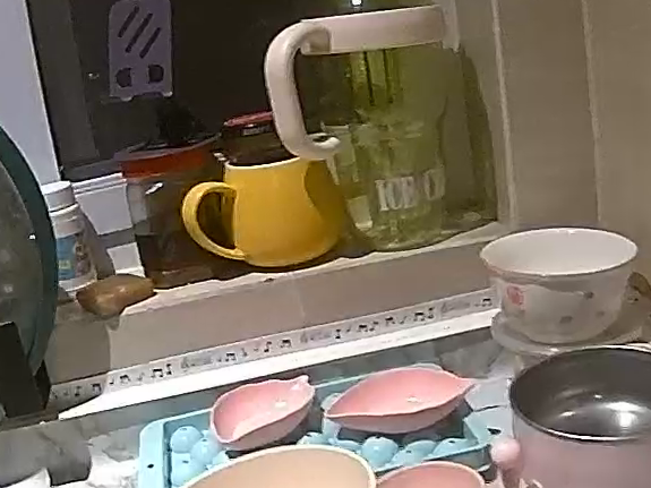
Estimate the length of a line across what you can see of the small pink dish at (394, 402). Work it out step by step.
Actual size ≈ 10.3 cm
Edges: (324, 415), (470, 388)
Size in the image = √((470 − 324)² + (415 − 388)²) = 148 px
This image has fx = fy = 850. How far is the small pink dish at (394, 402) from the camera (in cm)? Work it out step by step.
Depth = focal length × actual size ÷ size in the image = 850 × 10.3 ÷ 148 = 59.2 cm
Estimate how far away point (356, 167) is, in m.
0.63
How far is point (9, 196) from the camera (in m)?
0.54
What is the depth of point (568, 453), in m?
0.47
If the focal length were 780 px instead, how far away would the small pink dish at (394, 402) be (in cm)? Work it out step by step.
Depth = focal length × actual size ÷ size in the image = 780 × 10.3 ÷ 148 = 54.3 cm
